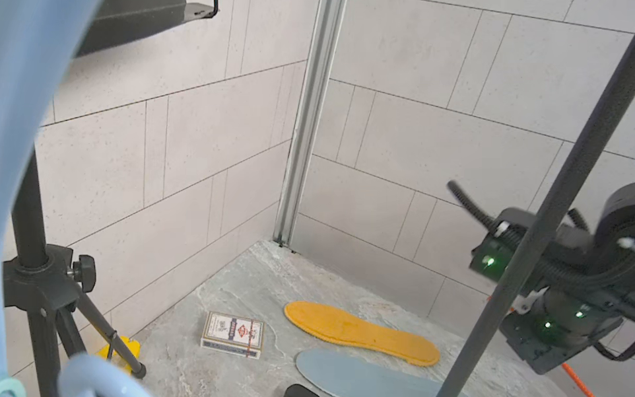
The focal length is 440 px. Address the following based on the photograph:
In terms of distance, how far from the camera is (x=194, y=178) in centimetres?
62.7

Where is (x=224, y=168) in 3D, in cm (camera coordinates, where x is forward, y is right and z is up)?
(69.6, -15.2, 4.4)

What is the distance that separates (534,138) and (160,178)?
0.562 meters

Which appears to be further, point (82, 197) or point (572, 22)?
point (572, 22)

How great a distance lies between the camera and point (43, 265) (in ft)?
0.868

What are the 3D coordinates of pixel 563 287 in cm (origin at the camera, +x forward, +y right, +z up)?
(49.5, 23.0, -8.5)

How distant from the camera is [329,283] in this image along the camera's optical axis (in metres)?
0.840

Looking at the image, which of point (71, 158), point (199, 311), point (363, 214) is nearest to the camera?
point (71, 158)

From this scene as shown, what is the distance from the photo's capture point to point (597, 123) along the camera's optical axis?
0.371 meters

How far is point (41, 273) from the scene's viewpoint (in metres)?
0.259

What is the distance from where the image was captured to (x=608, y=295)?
0.480 meters

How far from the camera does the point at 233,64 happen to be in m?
0.626

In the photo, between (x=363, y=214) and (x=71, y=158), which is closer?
(x=71, y=158)

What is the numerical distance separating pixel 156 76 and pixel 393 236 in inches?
21.97

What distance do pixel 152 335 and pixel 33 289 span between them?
0.390 m

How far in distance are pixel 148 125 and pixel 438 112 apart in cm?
49.7

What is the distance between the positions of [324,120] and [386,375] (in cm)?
45.5

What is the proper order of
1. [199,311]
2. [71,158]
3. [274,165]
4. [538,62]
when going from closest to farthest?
[71,158]
[199,311]
[538,62]
[274,165]

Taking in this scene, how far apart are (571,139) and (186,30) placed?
56.8 cm

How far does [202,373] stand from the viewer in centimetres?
57.6

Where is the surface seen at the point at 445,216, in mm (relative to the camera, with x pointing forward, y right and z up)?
(855, 212, -35)

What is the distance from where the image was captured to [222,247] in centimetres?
77.4

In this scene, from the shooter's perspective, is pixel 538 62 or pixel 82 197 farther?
pixel 538 62
